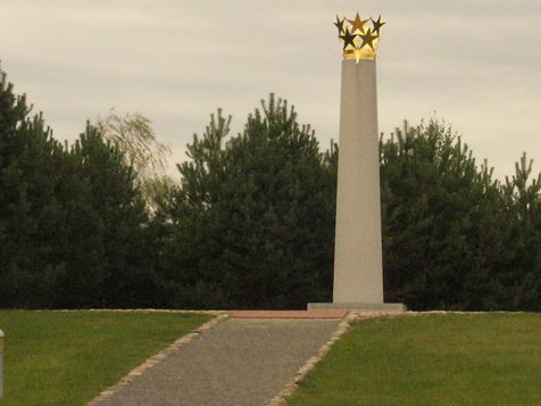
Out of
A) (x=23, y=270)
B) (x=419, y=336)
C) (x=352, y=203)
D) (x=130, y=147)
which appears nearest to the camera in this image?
(x=419, y=336)

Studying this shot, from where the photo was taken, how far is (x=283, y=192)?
152 feet

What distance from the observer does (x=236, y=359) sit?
25443 millimetres

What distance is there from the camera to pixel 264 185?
154 ft

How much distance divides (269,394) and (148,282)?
26515 millimetres

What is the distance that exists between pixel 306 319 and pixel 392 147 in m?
19.3

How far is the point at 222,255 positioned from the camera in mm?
45993

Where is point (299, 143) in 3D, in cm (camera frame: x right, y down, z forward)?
(91, -186, 4808)

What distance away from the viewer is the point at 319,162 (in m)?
47.9

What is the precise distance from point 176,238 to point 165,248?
108 centimetres

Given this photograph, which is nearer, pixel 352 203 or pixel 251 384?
pixel 251 384

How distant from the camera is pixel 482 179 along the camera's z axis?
4885 centimetres

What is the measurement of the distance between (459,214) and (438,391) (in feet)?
80.4

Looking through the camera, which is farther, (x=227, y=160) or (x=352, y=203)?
(x=227, y=160)

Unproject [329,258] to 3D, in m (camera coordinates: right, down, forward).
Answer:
(1.76, 1.68, 46.02)

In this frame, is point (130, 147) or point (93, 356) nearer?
point (93, 356)

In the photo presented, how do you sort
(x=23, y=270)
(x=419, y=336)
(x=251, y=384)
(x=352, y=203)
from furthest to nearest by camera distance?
(x=23, y=270) → (x=352, y=203) → (x=419, y=336) → (x=251, y=384)

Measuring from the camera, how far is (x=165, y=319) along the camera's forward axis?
30463 mm

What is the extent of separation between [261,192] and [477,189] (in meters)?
6.85

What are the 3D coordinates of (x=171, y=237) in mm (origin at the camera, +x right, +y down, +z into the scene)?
(-3163, 1085, 48689)

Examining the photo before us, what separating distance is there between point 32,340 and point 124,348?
2183mm

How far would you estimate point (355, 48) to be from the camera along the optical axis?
34321 millimetres

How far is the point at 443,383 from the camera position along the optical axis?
23096 mm
